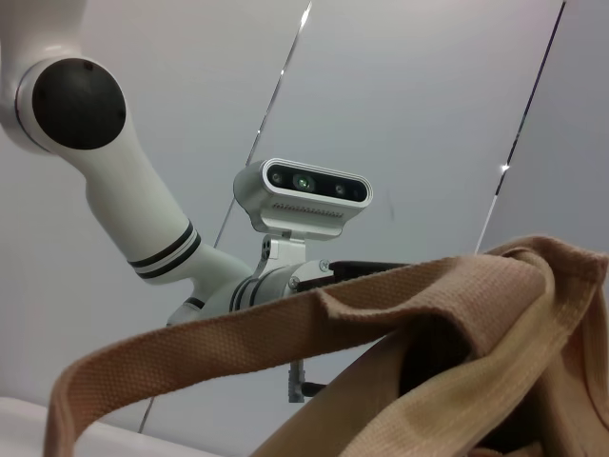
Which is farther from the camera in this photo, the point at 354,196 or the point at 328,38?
the point at 328,38

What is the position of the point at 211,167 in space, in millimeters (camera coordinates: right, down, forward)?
(-138, -87, 800)

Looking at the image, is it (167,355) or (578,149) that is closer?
(167,355)

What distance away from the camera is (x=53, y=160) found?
2.431 ft

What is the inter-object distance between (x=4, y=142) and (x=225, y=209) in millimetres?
287

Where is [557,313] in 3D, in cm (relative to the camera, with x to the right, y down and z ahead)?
(9.1, 3.1, 21.4)

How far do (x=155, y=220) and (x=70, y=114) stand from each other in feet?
0.32

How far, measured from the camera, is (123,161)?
411mm

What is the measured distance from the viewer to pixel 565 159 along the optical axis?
83.2 cm

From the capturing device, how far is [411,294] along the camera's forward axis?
0.655 ft

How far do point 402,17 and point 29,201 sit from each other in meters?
0.58

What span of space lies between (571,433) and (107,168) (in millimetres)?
329

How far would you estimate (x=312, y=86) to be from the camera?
0.84 meters

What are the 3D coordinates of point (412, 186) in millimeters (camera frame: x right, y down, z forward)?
(157, -67, 893)

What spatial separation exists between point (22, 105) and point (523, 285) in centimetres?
32.7

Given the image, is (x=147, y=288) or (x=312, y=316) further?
(x=147, y=288)

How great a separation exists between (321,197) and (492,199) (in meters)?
0.62

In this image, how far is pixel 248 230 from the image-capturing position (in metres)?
0.82

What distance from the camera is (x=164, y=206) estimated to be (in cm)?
44.2

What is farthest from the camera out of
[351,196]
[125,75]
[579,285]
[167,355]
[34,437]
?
[125,75]

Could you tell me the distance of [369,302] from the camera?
7.88 inches

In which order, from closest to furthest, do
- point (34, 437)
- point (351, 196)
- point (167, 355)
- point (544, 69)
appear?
point (167, 355) < point (351, 196) < point (34, 437) < point (544, 69)

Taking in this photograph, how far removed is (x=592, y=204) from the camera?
29.60 inches
